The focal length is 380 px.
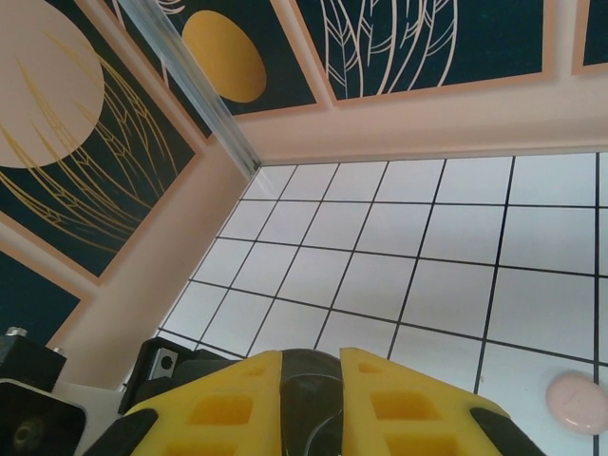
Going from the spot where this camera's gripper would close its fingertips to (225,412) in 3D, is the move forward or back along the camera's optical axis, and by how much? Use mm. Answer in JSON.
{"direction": "back", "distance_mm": 20}

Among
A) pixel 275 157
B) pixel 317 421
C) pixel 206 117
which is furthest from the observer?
pixel 275 157

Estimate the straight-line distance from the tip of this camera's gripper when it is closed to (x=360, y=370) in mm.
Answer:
19

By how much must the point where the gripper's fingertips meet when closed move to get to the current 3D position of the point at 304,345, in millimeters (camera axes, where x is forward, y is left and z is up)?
(418, 1, -120)

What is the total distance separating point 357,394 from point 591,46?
1.835ft

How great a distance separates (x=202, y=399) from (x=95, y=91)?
26.70 inches

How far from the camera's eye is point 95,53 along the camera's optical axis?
0.603m

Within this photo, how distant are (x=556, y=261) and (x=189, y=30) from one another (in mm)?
680

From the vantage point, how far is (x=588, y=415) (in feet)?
1.072

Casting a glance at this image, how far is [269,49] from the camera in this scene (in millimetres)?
633

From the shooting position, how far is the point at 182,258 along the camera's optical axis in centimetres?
74.4

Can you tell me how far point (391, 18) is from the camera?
1.671 ft

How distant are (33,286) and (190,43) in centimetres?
49.2

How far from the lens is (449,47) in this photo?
20.04 inches

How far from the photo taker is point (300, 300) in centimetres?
56.1

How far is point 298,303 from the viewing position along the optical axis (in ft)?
1.835

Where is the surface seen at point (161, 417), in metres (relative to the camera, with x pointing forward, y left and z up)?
(0.063, 0.024, -0.031)

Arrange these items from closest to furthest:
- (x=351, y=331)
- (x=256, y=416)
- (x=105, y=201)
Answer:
(x=256, y=416) → (x=351, y=331) → (x=105, y=201)

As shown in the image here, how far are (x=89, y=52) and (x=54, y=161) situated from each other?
0.607 ft

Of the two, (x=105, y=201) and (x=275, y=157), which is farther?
(x=275, y=157)

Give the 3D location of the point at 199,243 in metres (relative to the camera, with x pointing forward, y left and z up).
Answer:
(0.759, 0.212, -0.024)

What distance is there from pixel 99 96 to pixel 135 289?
33.4 centimetres

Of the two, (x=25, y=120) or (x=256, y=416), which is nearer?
(x=256, y=416)

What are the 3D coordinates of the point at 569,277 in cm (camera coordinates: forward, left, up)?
(42.1, -30.1, -5.2)

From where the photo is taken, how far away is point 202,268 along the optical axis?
706 mm

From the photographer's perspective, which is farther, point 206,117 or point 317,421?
point 206,117

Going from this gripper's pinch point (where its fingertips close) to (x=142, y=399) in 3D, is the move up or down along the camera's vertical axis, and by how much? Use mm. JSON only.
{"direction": "down", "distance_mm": 33}
